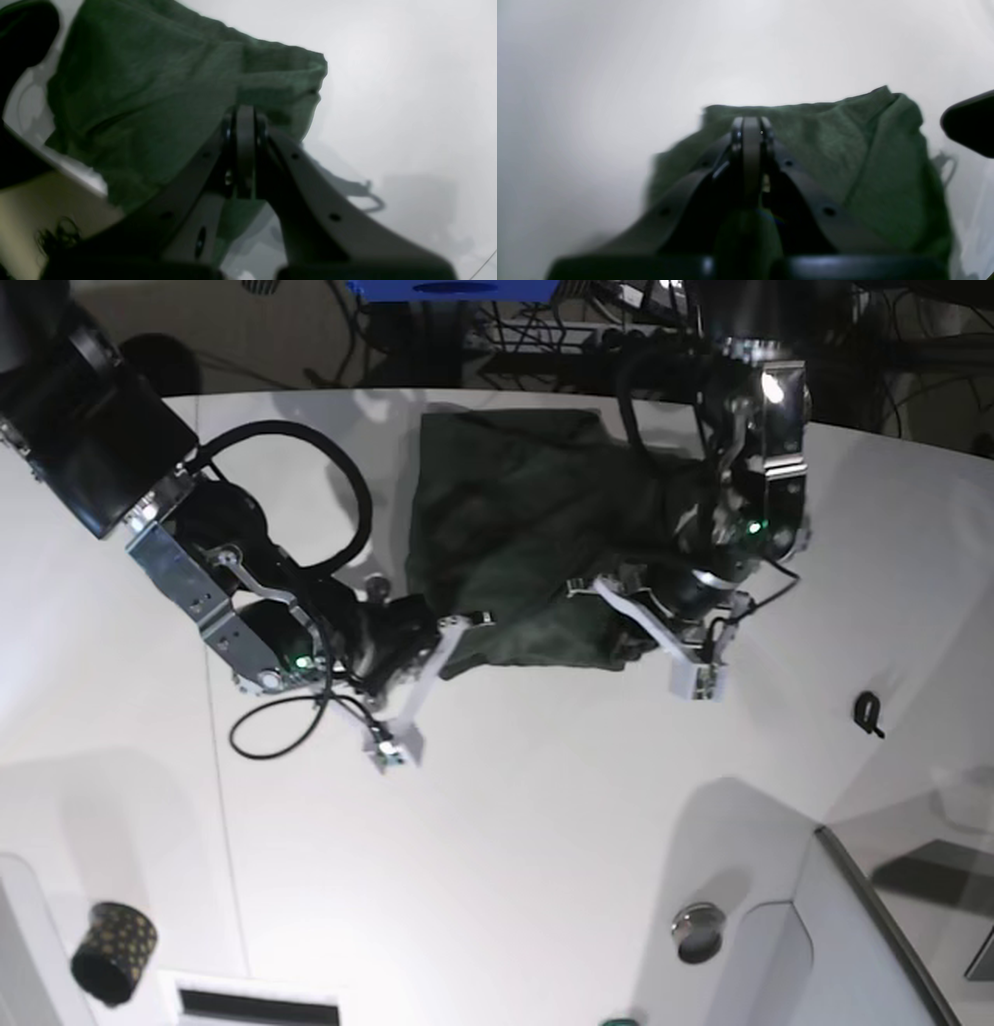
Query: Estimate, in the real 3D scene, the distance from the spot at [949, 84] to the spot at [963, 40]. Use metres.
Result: 0.068 m.
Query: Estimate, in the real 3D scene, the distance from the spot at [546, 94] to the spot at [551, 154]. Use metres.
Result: 0.045 m.
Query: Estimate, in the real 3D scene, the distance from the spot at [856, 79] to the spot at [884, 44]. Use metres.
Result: 0.059 m.
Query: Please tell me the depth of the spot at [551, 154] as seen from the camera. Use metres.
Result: 0.144 m.
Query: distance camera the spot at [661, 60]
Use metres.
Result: 0.172 m.
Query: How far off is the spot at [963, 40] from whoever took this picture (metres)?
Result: 0.243 m.
